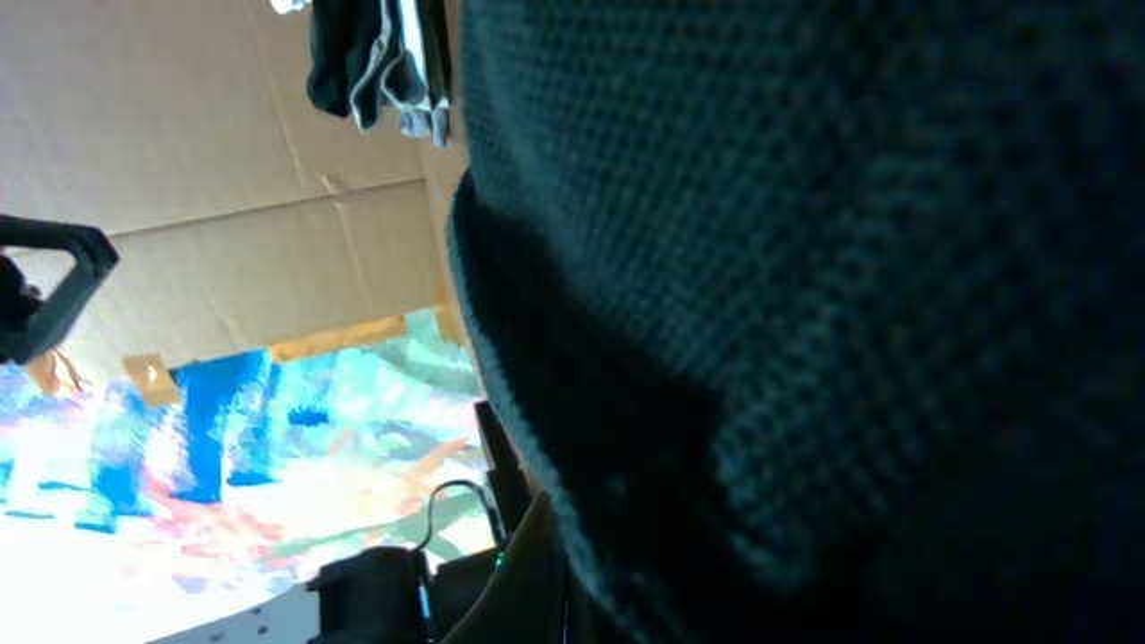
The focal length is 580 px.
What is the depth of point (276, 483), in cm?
104.3
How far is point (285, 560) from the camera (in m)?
1.131
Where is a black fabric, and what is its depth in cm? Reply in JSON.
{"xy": [340, 43], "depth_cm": 39.5}
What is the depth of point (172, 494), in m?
0.990
